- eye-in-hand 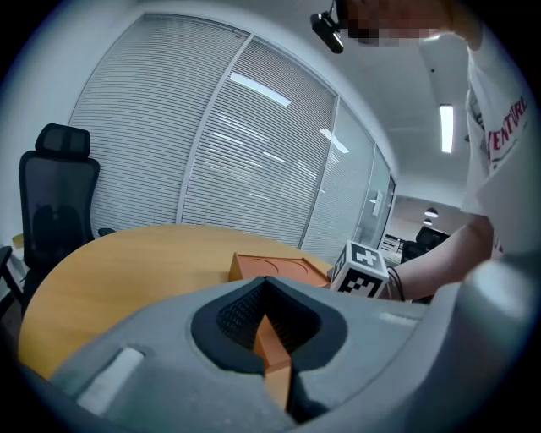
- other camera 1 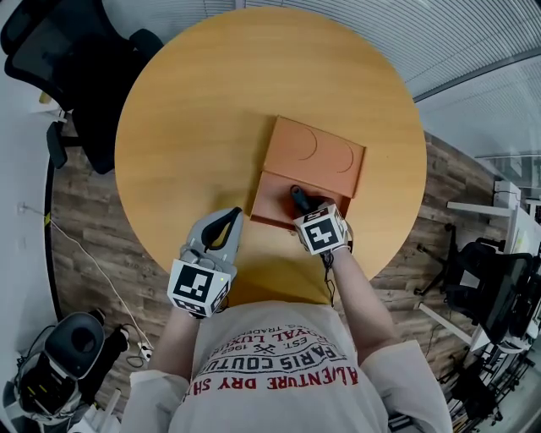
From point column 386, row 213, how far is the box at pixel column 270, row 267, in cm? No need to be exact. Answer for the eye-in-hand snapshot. I get 385 cm.
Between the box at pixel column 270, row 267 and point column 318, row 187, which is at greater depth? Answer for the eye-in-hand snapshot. The farther one is point column 318, row 187.
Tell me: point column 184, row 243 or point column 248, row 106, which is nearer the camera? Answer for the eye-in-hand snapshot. Pretty sure it's point column 184, row 243.
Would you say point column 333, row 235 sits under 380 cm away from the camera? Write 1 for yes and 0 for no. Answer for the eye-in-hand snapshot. 1
